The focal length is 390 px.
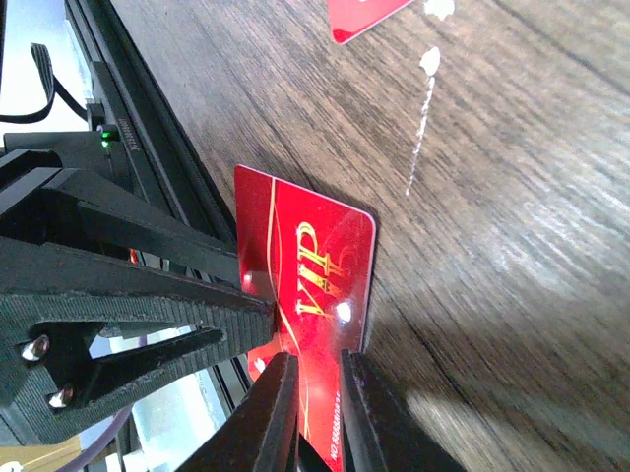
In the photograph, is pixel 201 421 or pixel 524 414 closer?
pixel 524 414

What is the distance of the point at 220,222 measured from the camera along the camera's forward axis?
157 mm

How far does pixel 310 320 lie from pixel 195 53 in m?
0.109

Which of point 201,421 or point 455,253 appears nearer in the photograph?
point 455,253

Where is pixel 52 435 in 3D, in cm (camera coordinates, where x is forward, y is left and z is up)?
(11.4, 7.8, -6.0)

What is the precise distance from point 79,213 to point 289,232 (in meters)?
0.069

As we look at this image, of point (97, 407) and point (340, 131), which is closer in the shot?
point (340, 131)

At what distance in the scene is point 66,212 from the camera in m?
0.119

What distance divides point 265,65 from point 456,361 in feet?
0.290

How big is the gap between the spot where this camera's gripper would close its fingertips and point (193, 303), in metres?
0.040

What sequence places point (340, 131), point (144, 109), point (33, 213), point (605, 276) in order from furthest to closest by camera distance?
point (144, 109) > point (33, 213) > point (340, 131) > point (605, 276)

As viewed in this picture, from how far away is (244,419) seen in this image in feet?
0.200

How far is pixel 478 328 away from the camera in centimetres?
6.5

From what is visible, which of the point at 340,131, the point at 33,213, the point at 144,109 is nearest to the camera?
the point at 340,131

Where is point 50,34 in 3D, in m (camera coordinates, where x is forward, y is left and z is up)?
(0.444, 0.307, 0.235)

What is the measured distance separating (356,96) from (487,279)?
1.74 inches

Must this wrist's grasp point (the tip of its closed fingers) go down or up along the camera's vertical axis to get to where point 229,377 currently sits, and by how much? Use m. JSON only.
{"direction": "down", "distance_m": 0.030}

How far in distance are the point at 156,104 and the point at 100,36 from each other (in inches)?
4.64

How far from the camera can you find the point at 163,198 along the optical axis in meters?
0.206

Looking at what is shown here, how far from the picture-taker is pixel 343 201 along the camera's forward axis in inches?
3.50

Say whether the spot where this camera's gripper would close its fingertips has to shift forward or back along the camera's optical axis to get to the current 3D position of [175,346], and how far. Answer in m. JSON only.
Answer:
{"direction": "forward", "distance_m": 0.026}

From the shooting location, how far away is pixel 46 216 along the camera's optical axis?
119 mm

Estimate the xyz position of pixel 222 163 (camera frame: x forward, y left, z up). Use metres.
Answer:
(0.141, 0.033, 0.027)

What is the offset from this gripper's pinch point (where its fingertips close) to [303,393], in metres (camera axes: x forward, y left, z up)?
(0.020, 0.004, -0.013)

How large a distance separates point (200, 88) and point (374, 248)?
10.4 centimetres

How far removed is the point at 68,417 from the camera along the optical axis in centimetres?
11.3

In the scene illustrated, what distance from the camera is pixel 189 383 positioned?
236 mm
